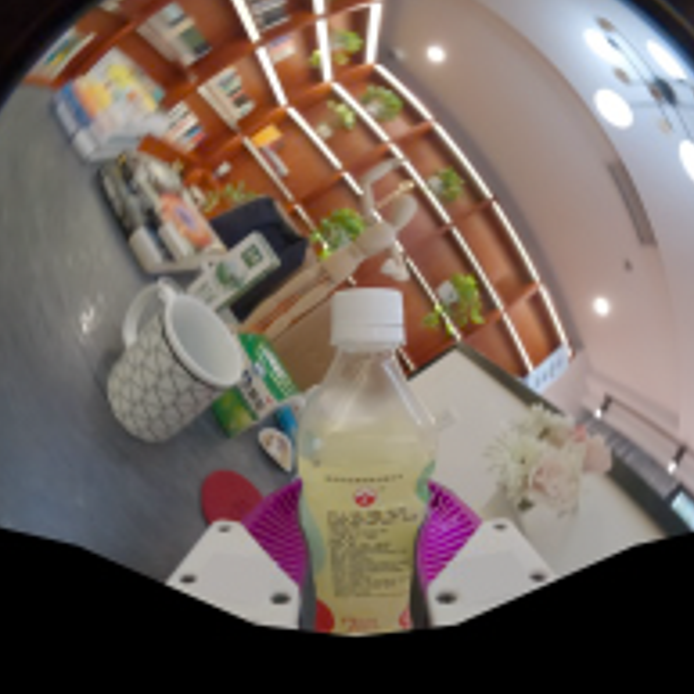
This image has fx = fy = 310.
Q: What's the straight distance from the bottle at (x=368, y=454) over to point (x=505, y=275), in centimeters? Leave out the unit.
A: 273.7
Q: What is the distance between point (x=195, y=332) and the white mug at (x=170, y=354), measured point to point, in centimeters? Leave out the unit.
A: 6.7
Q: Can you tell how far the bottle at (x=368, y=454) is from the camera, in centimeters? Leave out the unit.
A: 10.2
